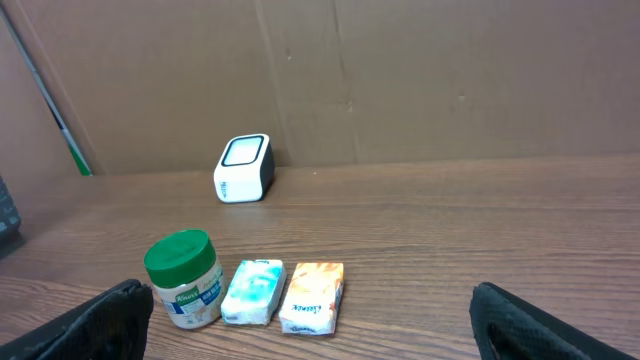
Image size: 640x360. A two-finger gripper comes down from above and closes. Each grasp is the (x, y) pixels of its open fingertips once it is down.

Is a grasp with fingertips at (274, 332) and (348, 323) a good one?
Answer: Yes

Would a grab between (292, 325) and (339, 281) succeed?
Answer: No

